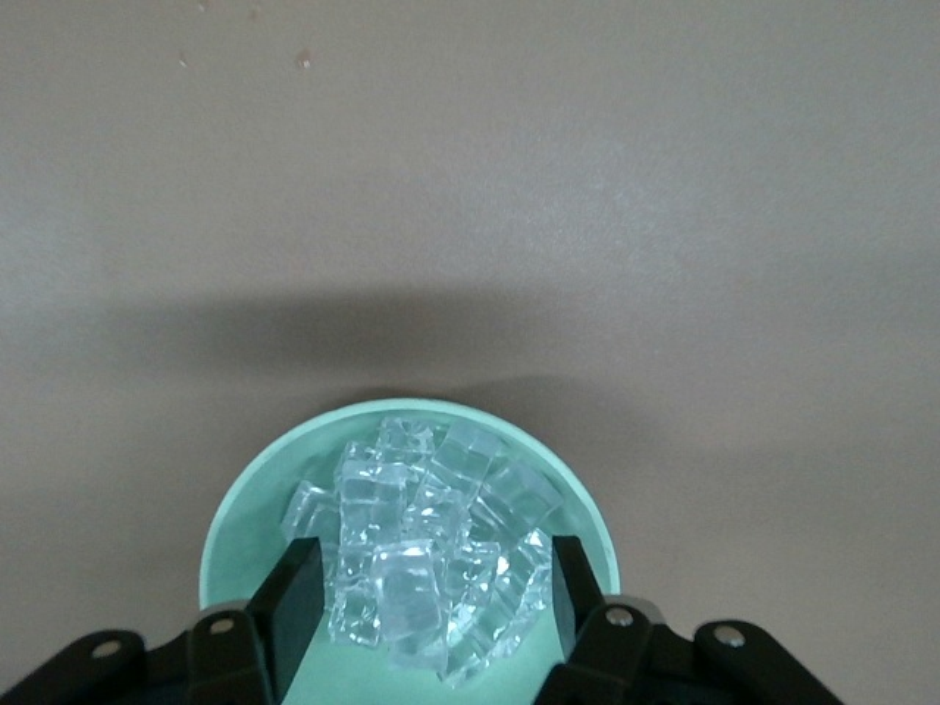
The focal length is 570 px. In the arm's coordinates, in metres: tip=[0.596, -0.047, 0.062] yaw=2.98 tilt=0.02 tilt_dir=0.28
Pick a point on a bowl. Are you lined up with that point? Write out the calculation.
Bowl: at (243, 507)
Going straight down, the gripper lands at: (444, 505)
Error right in the picture ~ -0.065 m
Error up in the picture ~ 0.008 m
Picture right, in the arm's axes = (cos(yaw), sin(yaw)) = (cos(2.98), sin(2.98)) = (-0.987, 0.161)
Picture up, in the arm's axes = (-sin(yaw), cos(yaw)) = (-0.161, -0.987)
Move = error right * picture right + error up * picture up = -0.065 * (-0.987, 0.161) + 0.008 * (-0.161, -0.987) = (0.063, -0.018) m
Target = tip + move = (0.596, -0.047) + (0.063, -0.018) = (0.659, -0.065) m
Distance to move = sqrt(0.063**2 + (-0.018)**2) = 0.066 m
Lined up (within 0.02 m)? 0.066 >= 0.02, so no
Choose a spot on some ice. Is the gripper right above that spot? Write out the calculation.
Ice: at (426, 530)
Going straight down, the gripper lands at: (444, 505)
Error right in the picture ~ -0.006 m
Error up in the picture ~ -0.010 m
Picture right, in the arm's axes = (cos(yaw), sin(yaw)) = (cos(2.98), sin(2.98)) = (-0.987, 0.161)
Picture up, in the arm's axes = (-sin(yaw), cos(yaw)) = (-0.161, -0.987)
Move = error right * picture right + error up * picture up = -0.006 * (-0.987, 0.161) + (-0.010) * (-0.161, -0.987) = (0.008, 0.009) m
Target = tip + move = (0.596, -0.047) + (0.008, 0.009) = (0.604, -0.038) m
Distance to move = sqrt(0.008**2 + 0.009**2) = 0.012 m
Lined up (within 0.02 m)? 0.012 < 0.02, so yes
